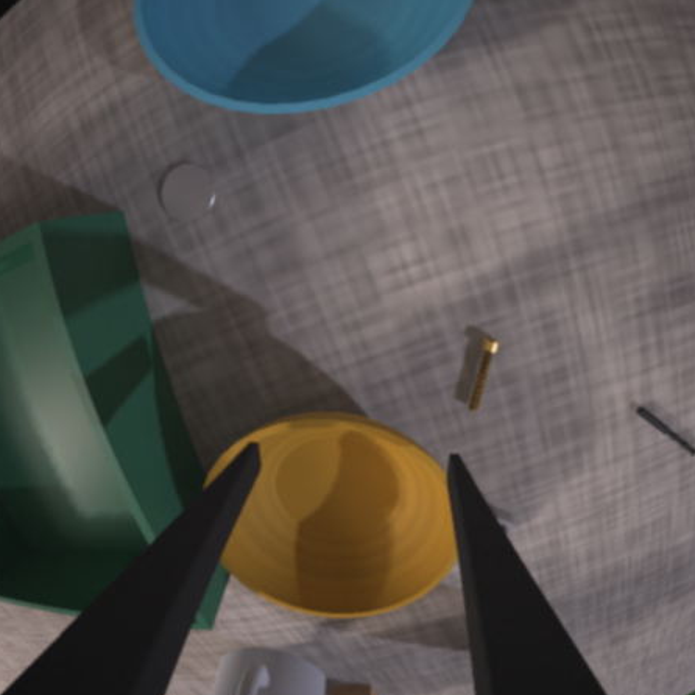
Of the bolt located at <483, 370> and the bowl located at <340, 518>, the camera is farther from the bowl.
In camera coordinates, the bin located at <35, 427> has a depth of 190mm.
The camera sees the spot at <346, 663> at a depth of 236mm.
